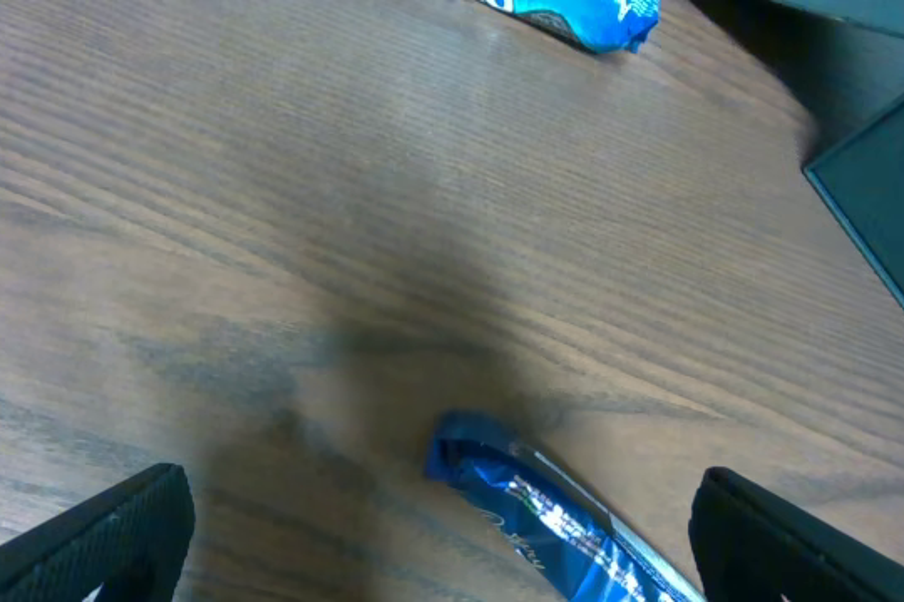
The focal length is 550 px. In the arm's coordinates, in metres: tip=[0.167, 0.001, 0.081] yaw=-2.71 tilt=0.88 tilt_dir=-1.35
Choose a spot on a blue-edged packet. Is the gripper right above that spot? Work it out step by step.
Blue-edged packet: at (565, 534)
Going straight down, the gripper lands at: (362, 511)
Error right in the image ≈ 0.066 m
Error up in the image ≈ -0.006 m
Image right, in the arm's axes = (cos(yaw), sin(yaw)) = (cos(-2.71), sin(-2.71)) = (-0.908, -0.418)
Image up, in the arm's axes = (-sin(yaw), cos(yaw)) = (0.418, -0.908)
Move = error right × image right + error up × image up = 0.066 × (-0.908, -0.418) + (-0.006) × (0.418, -0.908) = (-0.062, -0.022) m
Goal = tip + move = (0.167, 0.001) + (-0.062, -0.022) = (0.105, -0.021) m
Length of the move = √((-0.062)² + (-0.022)²) = 0.066 m
Lined up (within 0.02 m)? 0.066 ≥ 0.02, so no
